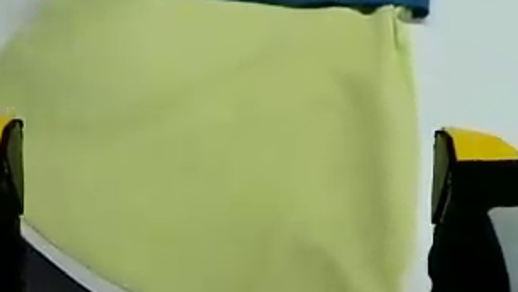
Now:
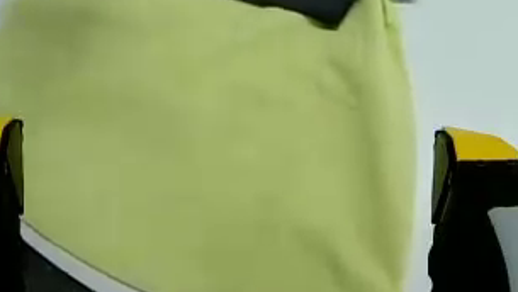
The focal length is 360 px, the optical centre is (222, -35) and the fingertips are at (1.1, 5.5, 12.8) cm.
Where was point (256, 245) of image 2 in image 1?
[256, 256]
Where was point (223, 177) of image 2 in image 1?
[227, 187]
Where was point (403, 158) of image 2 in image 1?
[406, 177]
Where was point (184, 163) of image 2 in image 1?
[190, 173]
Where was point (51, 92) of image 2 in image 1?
[64, 100]
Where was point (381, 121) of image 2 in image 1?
[386, 138]
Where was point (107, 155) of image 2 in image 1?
[116, 163]
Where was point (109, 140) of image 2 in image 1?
[118, 148]
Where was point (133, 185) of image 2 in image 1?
[139, 193]
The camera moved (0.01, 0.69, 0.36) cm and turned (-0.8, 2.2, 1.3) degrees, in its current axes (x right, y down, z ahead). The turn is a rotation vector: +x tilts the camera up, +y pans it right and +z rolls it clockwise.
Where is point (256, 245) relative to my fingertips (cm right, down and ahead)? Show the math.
In image 1: (256, 256)
Lens distortion: too large to triangulate
Depth by eye: about 13.9 cm
Right of the camera: about 1.7 cm
Down from the camera: about 14.1 cm
From the fingertips = (right, down, depth) - fingertips = (1.7, 14.1, 13.9) - (1.1, 5.5, 12.8) = (0.6, 8.6, 1.1) cm
Would closing now pinch that exact spot? no
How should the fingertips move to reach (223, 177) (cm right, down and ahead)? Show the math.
In image 1: (227, 187)
Lens distortion: too large to triangulate
Depth by eye: about 17.2 cm
Right of the camera: about 0.1 cm
Down from the camera: about 11.6 cm
From the fingertips = (right, down, depth) - fingertips = (0.1, 11.6, 17.2) - (1.1, 5.5, 12.8) = (-1.0, 6.1, 4.4) cm
Would closing now pinch that exact spot? no
